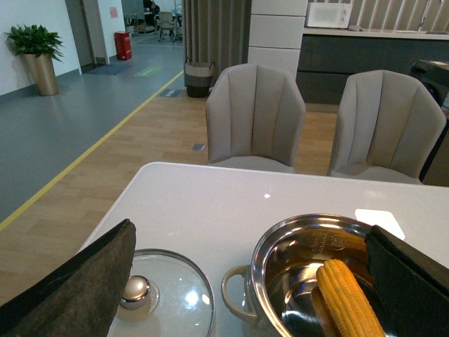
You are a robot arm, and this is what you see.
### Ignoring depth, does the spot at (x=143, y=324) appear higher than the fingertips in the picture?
No

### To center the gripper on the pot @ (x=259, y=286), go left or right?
Right

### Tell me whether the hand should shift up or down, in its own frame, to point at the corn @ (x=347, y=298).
Down

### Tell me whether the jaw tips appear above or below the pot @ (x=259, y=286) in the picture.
Above

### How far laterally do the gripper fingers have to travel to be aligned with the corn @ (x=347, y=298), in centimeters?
Right 14 centimeters

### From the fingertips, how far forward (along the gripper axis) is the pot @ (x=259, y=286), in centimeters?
15 centimeters

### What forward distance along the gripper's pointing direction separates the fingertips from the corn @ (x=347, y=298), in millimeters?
135 millimeters

